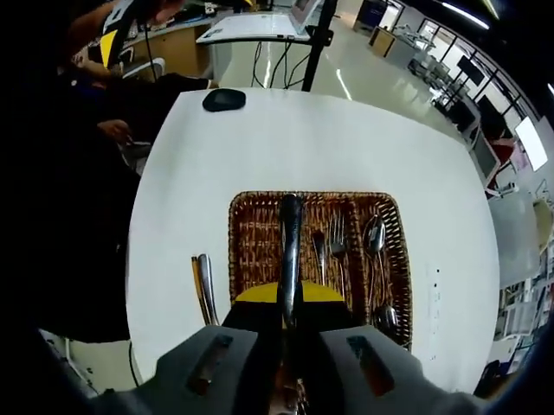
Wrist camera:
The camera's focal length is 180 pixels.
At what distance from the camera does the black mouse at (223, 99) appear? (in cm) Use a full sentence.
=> The black mouse at (223, 99) sits 34.3 cm from the camera.
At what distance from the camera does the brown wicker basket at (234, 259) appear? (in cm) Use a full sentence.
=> The brown wicker basket at (234, 259) sits 20.0 cm from the camera.
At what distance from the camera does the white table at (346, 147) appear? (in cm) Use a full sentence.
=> The white table at (346, 147) sits 36.7 cm from the camera.
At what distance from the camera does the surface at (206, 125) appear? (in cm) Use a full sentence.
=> The surface at (206, 125) sits 33.6 cm from the camera.
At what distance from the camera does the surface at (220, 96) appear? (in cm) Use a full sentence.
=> The surface at (220, 96) sits 34.0 cm from the camera.
